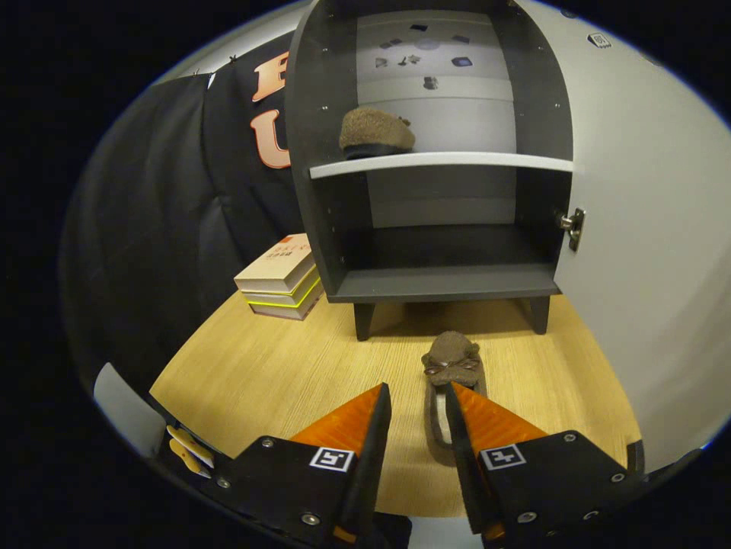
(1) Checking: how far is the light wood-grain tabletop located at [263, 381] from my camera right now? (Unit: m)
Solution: 0.348 m
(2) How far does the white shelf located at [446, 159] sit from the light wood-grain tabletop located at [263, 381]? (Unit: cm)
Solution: 43.2 cm
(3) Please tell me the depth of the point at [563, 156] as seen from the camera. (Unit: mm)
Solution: 219 mm
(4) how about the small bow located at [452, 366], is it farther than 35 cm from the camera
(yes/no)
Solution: No
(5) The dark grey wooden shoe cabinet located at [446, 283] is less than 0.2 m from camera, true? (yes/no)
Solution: No
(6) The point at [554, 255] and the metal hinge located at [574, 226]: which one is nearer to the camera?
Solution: The metal hinge located at [574, 226]
